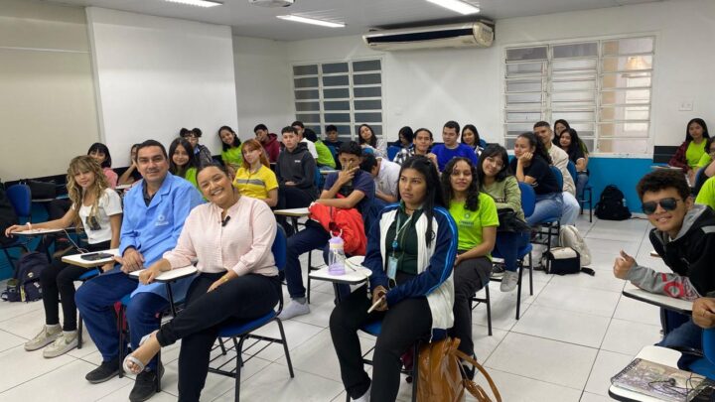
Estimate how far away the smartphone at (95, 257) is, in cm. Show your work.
Edges: (81, 258), (113, 254)
Actual size across the view ≈ 19.9 cm
Apparent size = √((113 − 81)² + (258 − 254)²) = 32 px
Focal length ≈ 490 px
Distance = focal length × actual size / apparent size = 490 × 19.9 / 32 = 304.7 cm
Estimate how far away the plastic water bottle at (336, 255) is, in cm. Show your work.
Edges: (336, 235), (336, 275)
Actual size across the view ≈ 22.6 cm
Apparent size = 275 − 235 = 40 px
Distance = focal length × actual size / apparent size = 490 × 22.6 / 40 = 276.9 cm
